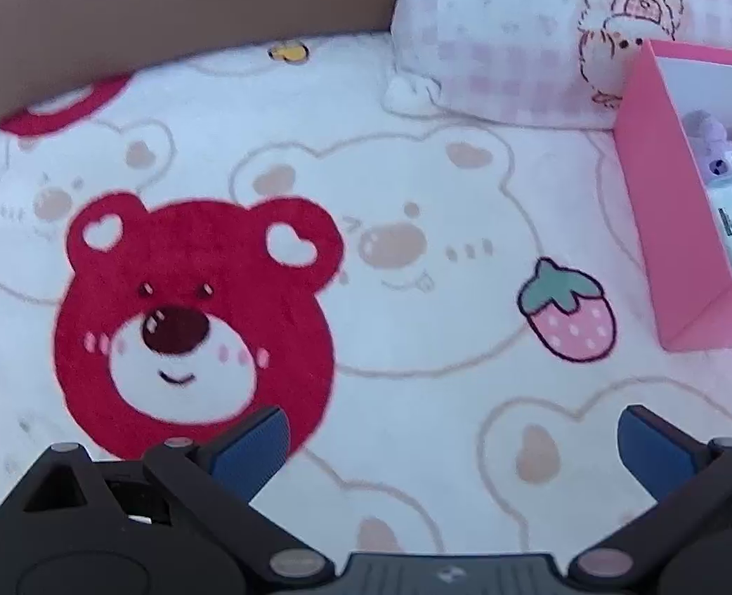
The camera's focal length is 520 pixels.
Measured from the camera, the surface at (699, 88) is 333 mm away.
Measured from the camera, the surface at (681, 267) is 281 mm away.
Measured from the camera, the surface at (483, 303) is 347 mm away.
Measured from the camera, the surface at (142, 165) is 423 mm away.
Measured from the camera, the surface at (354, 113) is 424 mm away.
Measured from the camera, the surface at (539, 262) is 356 mm away.
